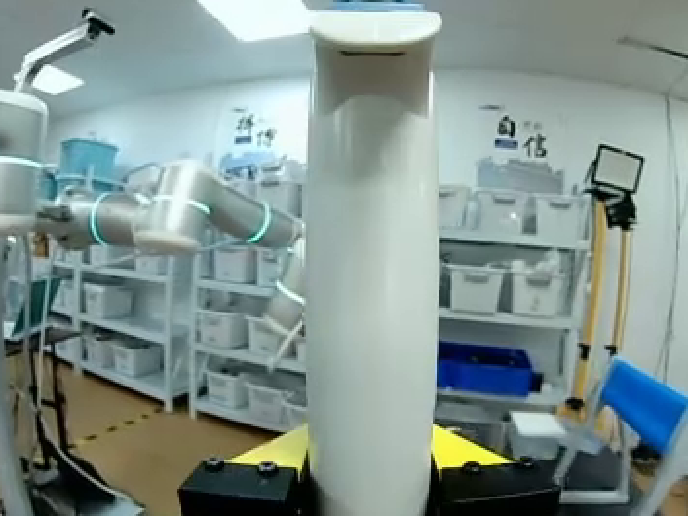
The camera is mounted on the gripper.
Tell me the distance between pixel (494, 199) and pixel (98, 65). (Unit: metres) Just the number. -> 3.308
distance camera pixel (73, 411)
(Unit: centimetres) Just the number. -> 225.0
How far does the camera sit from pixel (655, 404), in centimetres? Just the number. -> 36.0
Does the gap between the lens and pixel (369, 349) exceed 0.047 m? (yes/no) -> Yes.
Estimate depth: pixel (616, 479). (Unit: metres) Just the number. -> 0.585
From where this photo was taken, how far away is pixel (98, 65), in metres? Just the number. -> 2.803
